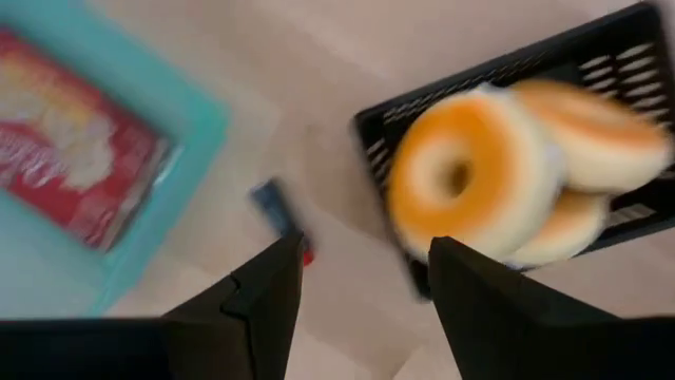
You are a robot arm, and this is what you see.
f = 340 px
Prompt: After flipping this image so top swaps with bottom, is the glazed bagel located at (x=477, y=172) on the left or right?
Response: Right.

Prompt: After flipping this image so left swaps with right, is the glazed bagel on the left or right?
Response: Left.

Prompt: If the items were numbered upward starting from the bottom of the picture, which of the glazed bagel or the orange-glazed doughnut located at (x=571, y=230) gets the smaller number?
Response: The orange-glazed doughnut.

Prompt: Hit the orange-glazed doughnut from its right side, as seen in the image: would it move toward the picture's middle?
Response: Yes.

Prompt: If I flick the orange-glazed doughnut sideways toward whichever left-or-right border of the image is farthest, does it go right or left?
Response: Left.

